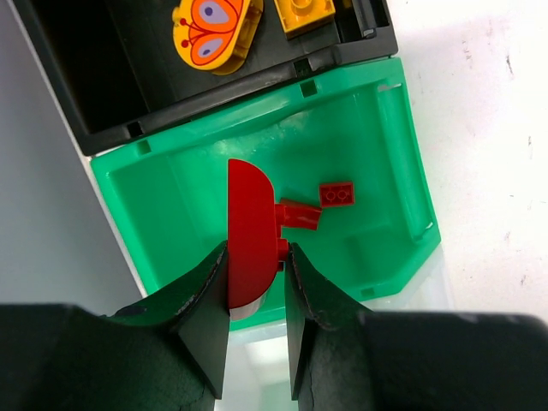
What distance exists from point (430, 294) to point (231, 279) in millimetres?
201

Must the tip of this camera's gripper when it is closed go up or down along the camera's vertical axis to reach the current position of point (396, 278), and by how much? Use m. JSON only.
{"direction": "down", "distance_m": 0.021}

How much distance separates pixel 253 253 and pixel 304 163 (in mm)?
128

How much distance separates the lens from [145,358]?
5.1 centimetres

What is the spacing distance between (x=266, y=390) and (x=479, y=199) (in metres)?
0.235

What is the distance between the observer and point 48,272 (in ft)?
0.790

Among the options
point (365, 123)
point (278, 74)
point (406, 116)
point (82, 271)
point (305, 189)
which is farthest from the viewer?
point (82, 271)

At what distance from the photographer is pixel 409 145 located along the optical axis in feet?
0.651

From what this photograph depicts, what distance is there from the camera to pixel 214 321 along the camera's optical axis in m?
0.096

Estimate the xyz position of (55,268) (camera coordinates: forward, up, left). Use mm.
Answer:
(247, -45, 162)

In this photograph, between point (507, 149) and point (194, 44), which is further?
point (507, 149)

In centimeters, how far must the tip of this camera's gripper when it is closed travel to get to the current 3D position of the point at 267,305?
6.3

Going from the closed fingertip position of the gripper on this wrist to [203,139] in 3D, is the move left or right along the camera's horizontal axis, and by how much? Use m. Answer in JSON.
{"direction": "left", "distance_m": 0.030}

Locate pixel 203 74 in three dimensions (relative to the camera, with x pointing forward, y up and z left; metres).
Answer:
(0.232, 0.093, 0.048)

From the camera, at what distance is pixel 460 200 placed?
241 millimetres

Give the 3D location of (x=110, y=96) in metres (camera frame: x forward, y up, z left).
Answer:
(0.199, 0.067, 0.097)

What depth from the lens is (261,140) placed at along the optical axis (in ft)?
0.791

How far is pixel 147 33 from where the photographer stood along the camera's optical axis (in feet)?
0.749

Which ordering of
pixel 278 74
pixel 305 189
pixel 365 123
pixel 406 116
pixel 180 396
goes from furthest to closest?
pixel 305 189 → pixel 365 123 → pixel 406 116 → pixel 278 74 → pixel 180 396

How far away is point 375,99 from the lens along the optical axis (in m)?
0.190

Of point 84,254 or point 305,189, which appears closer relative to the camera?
point 305,189

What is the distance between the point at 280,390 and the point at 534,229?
239 mm

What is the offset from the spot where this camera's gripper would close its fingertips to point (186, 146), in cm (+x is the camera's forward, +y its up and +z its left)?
(2.8, 5.0, 4.0)

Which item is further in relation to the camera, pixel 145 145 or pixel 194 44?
pixel 194 44

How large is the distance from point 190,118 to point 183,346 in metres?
0.127

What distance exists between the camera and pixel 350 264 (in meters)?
0.211
